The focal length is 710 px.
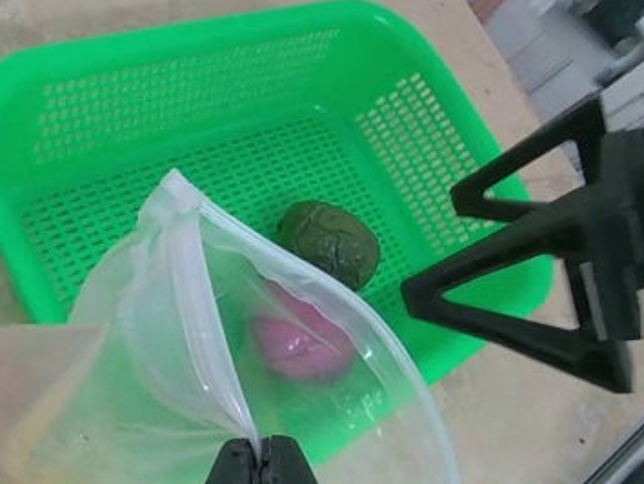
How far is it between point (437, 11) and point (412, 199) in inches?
11.22

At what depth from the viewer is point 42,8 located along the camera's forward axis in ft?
1.640

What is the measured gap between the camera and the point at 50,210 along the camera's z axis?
43.8 cm

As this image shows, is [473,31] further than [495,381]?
Yes

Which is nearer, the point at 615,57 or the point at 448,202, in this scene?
the point at 615,57

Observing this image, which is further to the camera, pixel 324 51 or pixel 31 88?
pixel 324 51

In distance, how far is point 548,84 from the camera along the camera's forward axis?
84.9 cm

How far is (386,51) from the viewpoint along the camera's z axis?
0.563 metres

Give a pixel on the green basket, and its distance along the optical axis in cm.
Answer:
[146,86], 44.0 cm

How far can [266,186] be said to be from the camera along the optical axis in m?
0.542

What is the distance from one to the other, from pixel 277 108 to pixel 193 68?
0.412 feet

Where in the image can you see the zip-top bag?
(146,341)

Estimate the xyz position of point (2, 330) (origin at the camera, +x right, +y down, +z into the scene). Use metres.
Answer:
(-0.180, 0.050, 0.384)

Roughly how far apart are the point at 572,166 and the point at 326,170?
1.093 feet

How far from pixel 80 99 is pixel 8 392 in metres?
0.173

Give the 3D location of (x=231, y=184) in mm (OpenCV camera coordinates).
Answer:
(-68, -43, 526)

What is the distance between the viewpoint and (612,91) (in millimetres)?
796

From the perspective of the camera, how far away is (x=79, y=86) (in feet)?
1.310

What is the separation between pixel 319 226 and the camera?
48.5cm
